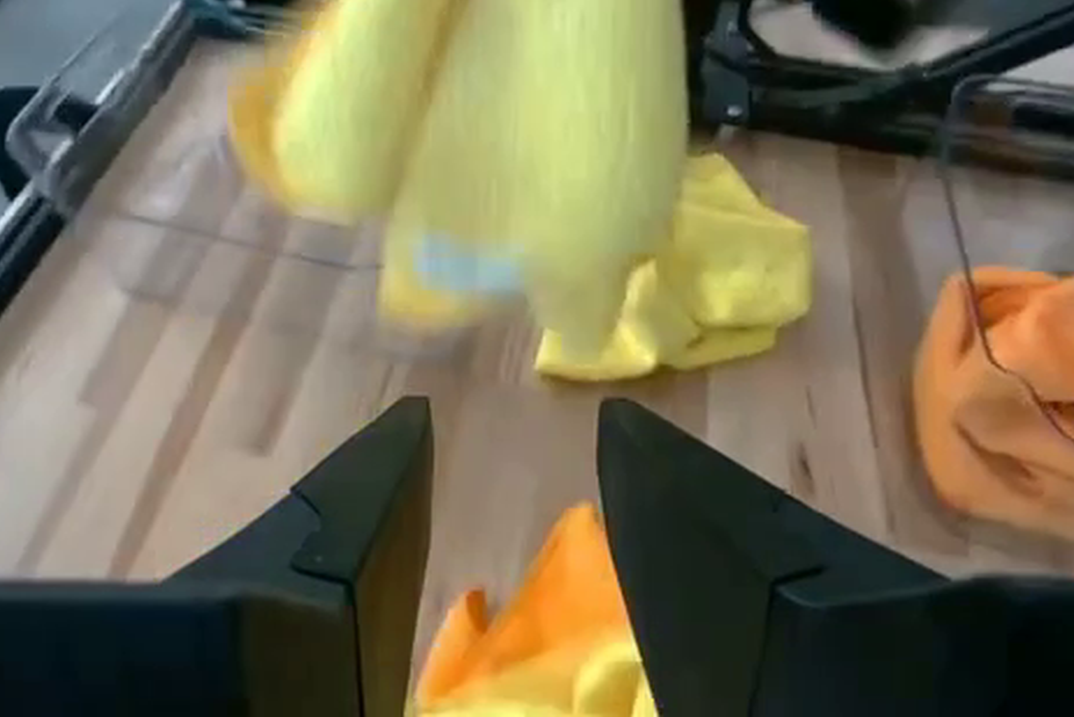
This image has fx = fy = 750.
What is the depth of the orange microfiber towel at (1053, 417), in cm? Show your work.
True span ≈ 12.7 cm
Edge pixels: (1053, 277), (1053, 532)
Span in pixels = 532 - 277 = 255 px
Distance = focal length · true span / span in pixels = 750 · 12.7 / 255 = 37.4 cm
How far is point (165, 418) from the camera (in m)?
0.400
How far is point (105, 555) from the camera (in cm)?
35.6
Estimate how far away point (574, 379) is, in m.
0.423
